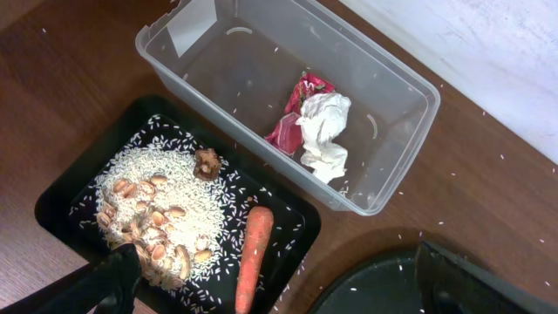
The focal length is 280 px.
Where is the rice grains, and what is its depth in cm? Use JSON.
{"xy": [166, 201], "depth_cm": 34.7}
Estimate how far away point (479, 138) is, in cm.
45.4
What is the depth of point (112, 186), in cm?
34.5
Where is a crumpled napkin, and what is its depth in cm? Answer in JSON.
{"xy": [324, 131], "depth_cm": 38.6}
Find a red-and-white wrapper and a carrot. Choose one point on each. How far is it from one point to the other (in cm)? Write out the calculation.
Red-and-white wrapper: at (296, 114), depth ≈ 39.2 cm
Carrot: at (254, 256), depth ≈ 32.6 cm
Offset in the image plane ≈ 18.2 cm
Depth offset = 39.2 − 32.6 = 6.6 cm
Straight-line distance = √(offset in the image plane² + depth offset²) = √(18.2² + 6.6²) = 19.4 cm
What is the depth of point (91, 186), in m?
0.34
